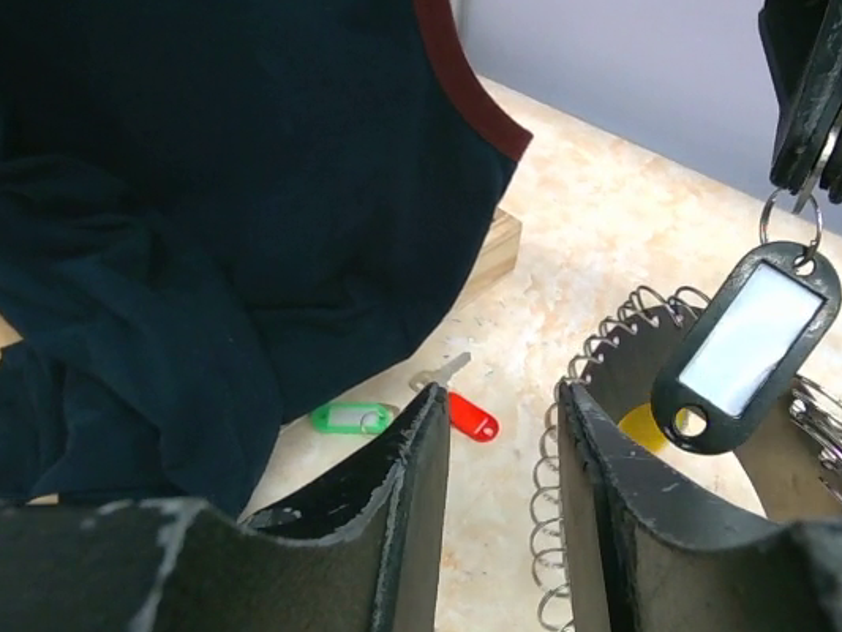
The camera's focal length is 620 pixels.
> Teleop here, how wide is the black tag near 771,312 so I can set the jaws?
Edge to edge, the black tag near 771,312 spans 2.2 centimeters.
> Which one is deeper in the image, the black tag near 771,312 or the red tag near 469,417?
Ranking the red tag near 469,417 and the black tag near 771,312 by depth, the farther comes out as the red tag.
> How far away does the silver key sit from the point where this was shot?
The silver key lies at roughly 45.1 centimeters from the camera.
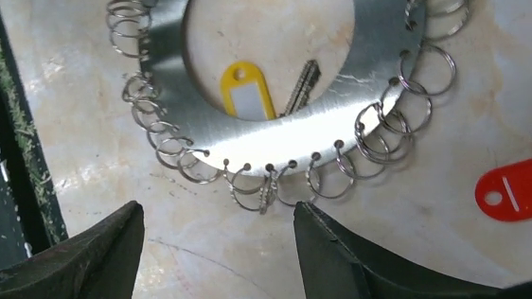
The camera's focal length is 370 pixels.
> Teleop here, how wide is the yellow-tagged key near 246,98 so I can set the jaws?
Edge to edge, the yellow-tagged key near 246,98 spans 2.3 centimeters.
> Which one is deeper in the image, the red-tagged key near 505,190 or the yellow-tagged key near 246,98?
Ranking the yellow-tagged key near 246,98 and the red-tagged key near 505,190 by depth, the farther comes out as the yellow-tagged key.
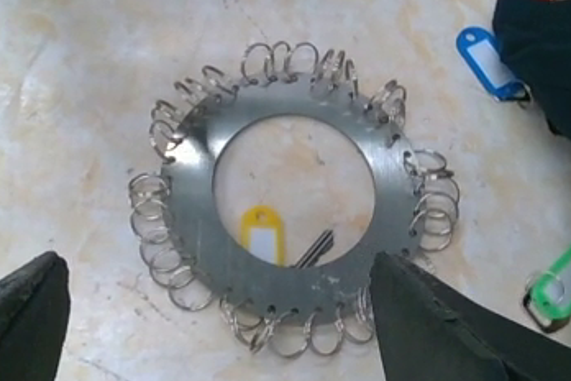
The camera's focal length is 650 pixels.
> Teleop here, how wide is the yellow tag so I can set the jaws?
Edge to edge, the yellow tag spans 2.1 centimeters.
